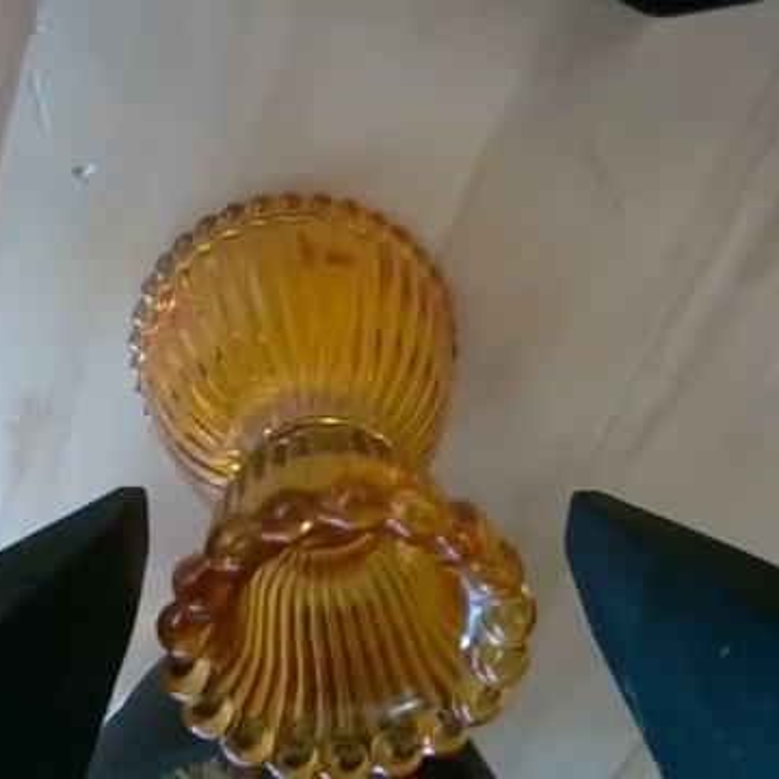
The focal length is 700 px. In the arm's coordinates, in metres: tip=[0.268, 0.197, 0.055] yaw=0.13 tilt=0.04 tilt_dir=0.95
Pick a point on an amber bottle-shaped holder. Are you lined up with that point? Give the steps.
Amber bottle-shaped holder: at (301, 368)
Spot straight below the gripper: (365, 519)
Error right in the picture ≈ -0.009 m
Error up in the picture ≈ 0.019 m
Picture right, in the arm's axes = (cos(yaw), sin(yaw)) = (cos(0.13), sin(0.13)) = (0.992, 0.130)
Picture up, in the arm's axes = (-sin(yaw), cos(yaw)) = (-0.130, 0.992)
Move = error right × picture right + error up × picture up = -0.009 × (0.992, 0.130) + 0.019 × (-0.130, 0.992) = (-0.011, 0.018) m
Goal = tip + move = (0.268, 0.197) + (-0.011, 0.018) = (0.257, 0.215) m
Distance to move = √((-0.011)² + 0.018²) = 0.021 m
Lined up (within 0.02 m)? 0.021 ≥ 0.02, so no
